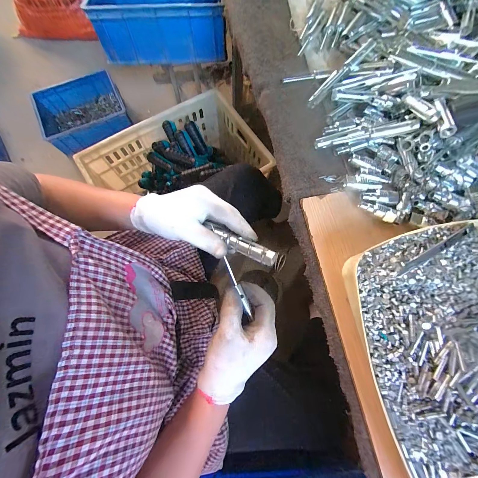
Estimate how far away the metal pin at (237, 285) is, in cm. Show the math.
Edge pixels: (226, 256), (251, 321)
Physical size ≈ 8.7 cm
Apparent size = √((251 − 226)² + (321 − 256)²) = 70 px
Focal length ≈ 230 px
Depth = focal length × physical size ÷ apparent size = 230 × 8.7 ÷ 70 = 28.6 cm
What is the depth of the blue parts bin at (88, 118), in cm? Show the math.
Edge pixels: (41, 128), (120, 95)
Physical size ≈ 38.3 cm
Apparent size = √((120 − 41)² + (128 − 95)²) = 86 px
Depth = focal length × physical size ÷ apparent size = 230 × 38.3 ÷ 86 = 102.4 cm
